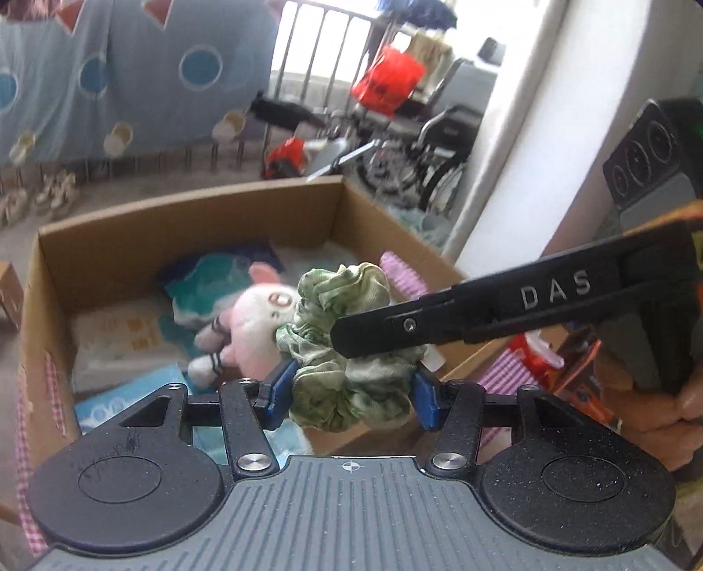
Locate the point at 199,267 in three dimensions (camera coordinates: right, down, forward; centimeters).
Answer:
(-15.9, -2.3, 31.5)

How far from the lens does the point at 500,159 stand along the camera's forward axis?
944mm

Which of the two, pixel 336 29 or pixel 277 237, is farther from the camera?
pixel 336 29

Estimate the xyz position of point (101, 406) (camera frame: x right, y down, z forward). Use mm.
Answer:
(-200, 93, 193)

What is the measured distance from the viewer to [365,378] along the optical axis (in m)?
0.123

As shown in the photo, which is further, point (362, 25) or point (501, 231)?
point (362, 25)

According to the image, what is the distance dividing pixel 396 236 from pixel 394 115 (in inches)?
45.22

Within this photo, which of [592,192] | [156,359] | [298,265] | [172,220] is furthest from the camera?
[592,192]

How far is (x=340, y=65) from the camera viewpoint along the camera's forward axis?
4.846 feet

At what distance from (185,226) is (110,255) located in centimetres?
8.5

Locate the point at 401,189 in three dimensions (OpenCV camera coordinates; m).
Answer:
(0.189, -0.389, 1.236)

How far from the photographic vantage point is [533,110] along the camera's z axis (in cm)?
79.3

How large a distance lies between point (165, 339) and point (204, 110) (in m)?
1.469

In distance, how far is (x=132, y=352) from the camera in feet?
0.790

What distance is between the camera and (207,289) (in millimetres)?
300

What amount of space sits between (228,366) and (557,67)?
109.3cm

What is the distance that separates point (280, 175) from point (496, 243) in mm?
753

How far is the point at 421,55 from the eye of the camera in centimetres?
156.9

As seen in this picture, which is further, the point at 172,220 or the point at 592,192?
the point at 592,192

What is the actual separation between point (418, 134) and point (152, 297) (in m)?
1.091

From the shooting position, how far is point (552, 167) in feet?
2.593

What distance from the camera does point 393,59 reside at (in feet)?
3.628

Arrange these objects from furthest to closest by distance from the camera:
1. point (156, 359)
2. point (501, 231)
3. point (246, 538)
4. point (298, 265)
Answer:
point (501, 231)
point (298, 265)
point (156, 359)
point (246, 538)
